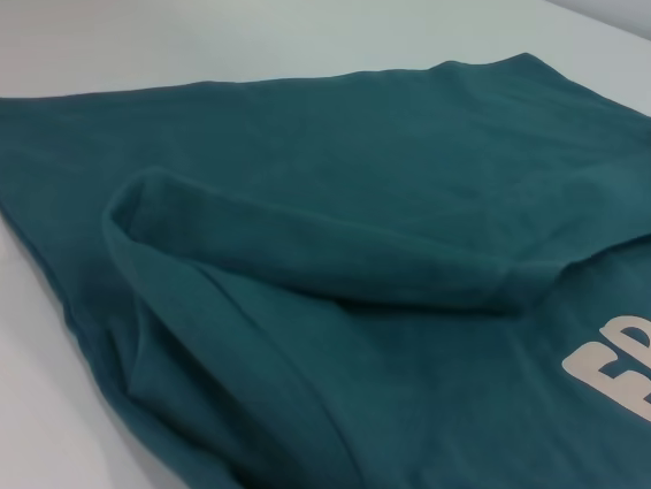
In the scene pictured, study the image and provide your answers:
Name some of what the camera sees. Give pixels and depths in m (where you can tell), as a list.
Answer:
- shirt (326, 250): 0.332 m
- printed letters (630, 384)

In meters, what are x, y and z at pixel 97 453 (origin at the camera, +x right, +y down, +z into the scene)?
(-0.075, 0.069, 0.231)

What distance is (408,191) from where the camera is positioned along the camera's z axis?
40.8 cm

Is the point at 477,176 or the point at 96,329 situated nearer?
the point at 96,329

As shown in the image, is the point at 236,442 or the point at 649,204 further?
the point at 649,204

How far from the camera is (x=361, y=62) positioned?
635 millimetres

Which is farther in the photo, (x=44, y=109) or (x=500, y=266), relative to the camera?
(x=44, y=109)

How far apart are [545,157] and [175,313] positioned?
0.31 m

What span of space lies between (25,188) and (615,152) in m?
0.39

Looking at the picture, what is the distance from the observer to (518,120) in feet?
1.78

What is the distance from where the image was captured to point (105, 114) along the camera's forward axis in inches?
17.73

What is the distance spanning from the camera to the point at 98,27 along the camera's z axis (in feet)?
2.01

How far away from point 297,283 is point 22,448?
13.2 cm

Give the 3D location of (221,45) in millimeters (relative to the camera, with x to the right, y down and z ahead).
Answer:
(-92, -176, 620)

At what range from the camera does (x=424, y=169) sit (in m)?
0.44

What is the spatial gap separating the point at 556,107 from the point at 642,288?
26.3cm

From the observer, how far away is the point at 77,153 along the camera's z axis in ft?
1.32

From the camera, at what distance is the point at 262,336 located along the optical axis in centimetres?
27.3
